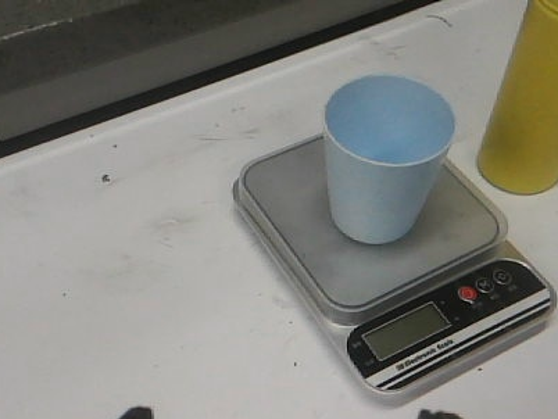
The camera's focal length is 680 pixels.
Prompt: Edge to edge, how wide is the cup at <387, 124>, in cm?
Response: 6.5 centimeters

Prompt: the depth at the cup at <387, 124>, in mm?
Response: 422 millimeters

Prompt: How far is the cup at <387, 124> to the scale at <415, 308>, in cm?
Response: 11.6 centimeters

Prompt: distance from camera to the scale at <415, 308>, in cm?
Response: 43.0 centimeters

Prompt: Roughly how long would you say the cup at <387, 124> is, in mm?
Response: 99 millimeters

